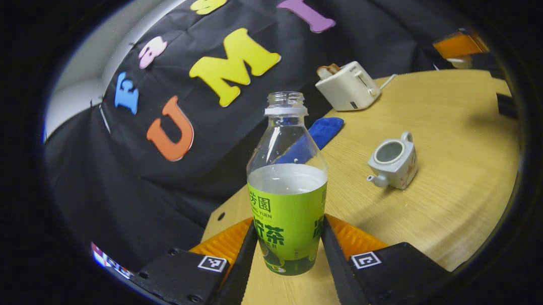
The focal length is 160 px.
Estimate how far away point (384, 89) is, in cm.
48.1
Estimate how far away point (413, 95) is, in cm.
31.4
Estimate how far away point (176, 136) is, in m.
0.626
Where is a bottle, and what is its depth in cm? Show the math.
Location: (287, 164)
Edge pixels: (248, 183), (326, 183)
Size in pixels = 326 - 248 = 78 px
True size: about 4.9 cm
Distance = focal length * true size / size in pixels = 160 * 4.9 / 78 = 10.1 cm
